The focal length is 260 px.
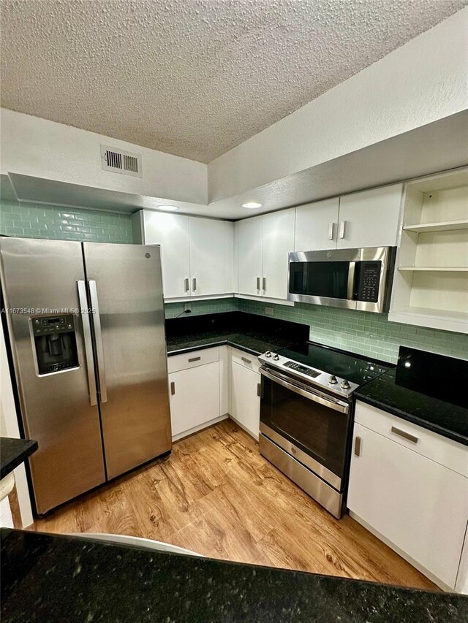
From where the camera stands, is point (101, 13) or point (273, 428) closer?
point (101, 13)

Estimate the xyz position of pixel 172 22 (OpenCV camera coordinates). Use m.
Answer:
(-0.22, -1.03, 0.91)

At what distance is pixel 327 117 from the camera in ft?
4.13

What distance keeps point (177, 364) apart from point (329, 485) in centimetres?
145

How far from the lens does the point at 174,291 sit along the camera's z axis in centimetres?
239

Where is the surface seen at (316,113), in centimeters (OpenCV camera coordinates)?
(42, -101, 131)

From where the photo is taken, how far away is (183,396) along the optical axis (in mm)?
2367

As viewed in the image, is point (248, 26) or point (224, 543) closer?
point (248, 26)

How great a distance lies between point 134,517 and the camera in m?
1.73

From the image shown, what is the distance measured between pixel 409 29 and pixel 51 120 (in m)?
1.76

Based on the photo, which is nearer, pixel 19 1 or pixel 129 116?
pixel 19 1

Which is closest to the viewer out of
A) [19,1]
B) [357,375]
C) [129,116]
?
[19,1]

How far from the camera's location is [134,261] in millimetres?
1840

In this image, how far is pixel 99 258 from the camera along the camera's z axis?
66.5 inches

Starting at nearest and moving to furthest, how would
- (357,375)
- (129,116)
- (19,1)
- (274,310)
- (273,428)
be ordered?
(19,1), (129,116), (357,375), (273,428), (274,310)

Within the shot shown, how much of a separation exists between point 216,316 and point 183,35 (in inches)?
92.9

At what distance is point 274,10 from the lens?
869 mm

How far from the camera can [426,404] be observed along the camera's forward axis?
4.50ft

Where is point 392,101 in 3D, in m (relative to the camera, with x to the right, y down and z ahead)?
(0.64, -0.85, 1.04)

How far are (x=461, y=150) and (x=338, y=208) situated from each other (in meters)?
0.72

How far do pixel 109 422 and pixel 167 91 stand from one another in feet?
6.86

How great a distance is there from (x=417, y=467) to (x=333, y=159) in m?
1.61

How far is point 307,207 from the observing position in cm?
204
